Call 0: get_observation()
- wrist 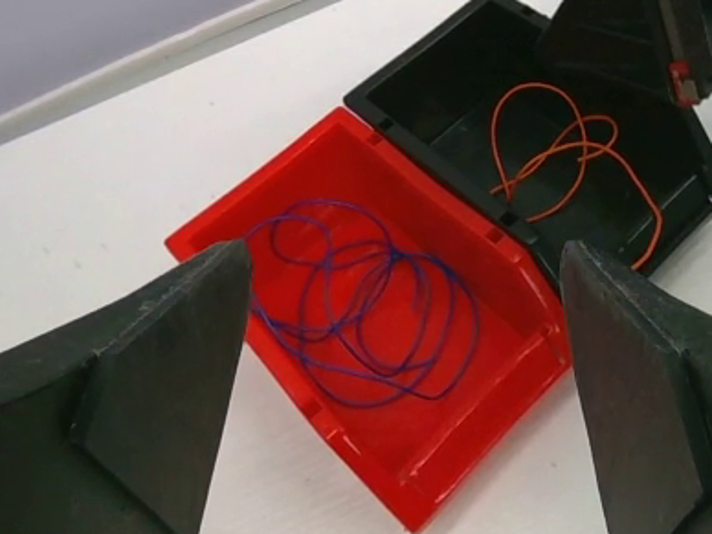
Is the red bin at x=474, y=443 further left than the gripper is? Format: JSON {"estimate": false}
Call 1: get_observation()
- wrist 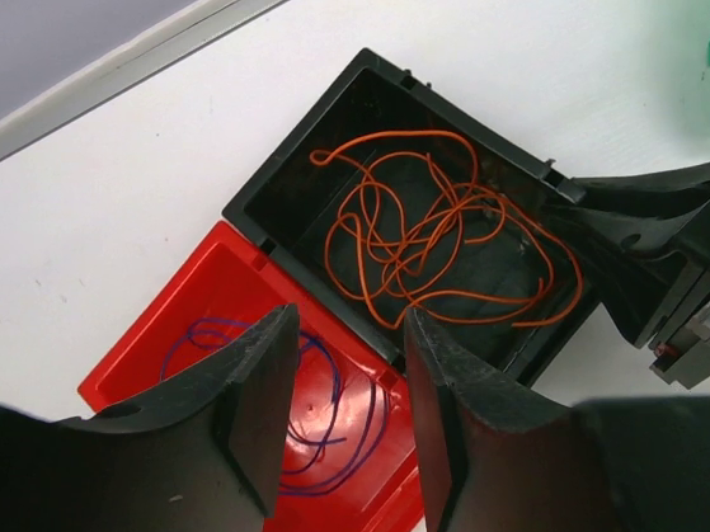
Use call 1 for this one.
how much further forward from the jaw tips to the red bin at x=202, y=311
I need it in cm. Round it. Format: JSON {"estimate_cm": 8}
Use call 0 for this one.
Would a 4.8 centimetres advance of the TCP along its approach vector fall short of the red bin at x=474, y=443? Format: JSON {"estimate": false}
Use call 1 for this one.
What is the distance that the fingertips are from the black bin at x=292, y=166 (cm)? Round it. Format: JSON {"estimate_cm": 14}
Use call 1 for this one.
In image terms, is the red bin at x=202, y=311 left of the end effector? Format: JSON {"estimate": true}
